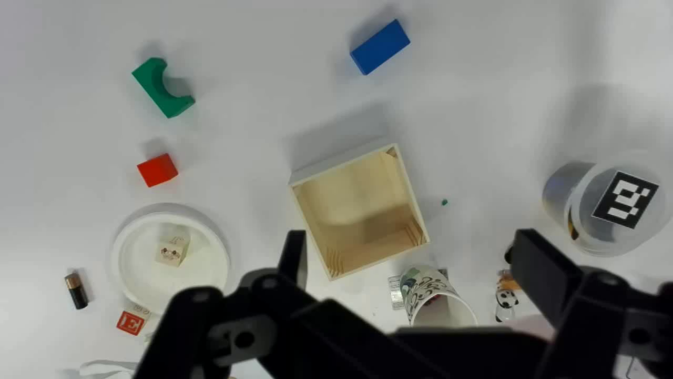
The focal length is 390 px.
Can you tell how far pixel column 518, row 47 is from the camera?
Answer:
45.6 cm.
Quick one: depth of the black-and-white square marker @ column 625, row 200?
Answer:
42.9 cm.
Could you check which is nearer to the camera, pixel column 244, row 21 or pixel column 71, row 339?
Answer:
Pixel column 244, row 21.
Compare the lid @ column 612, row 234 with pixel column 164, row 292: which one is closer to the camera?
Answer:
The lid @ column 612, row 234.
